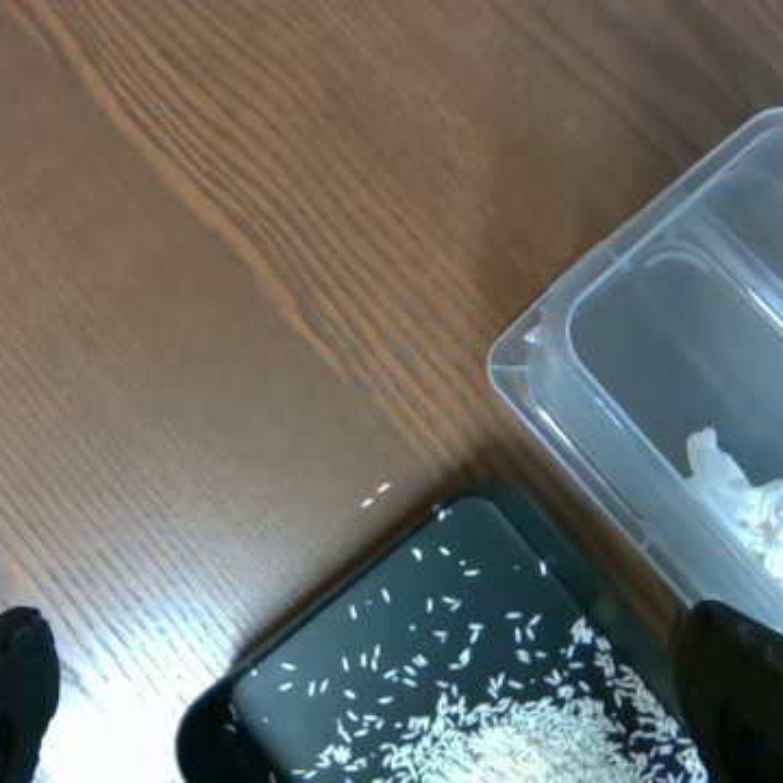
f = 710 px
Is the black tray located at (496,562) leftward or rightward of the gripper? Right.
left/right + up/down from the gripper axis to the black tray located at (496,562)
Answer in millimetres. Right: 66 millimeters / down: 147 millimeters.
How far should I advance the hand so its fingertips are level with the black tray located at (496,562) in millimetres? Approx. 194 millimeters.
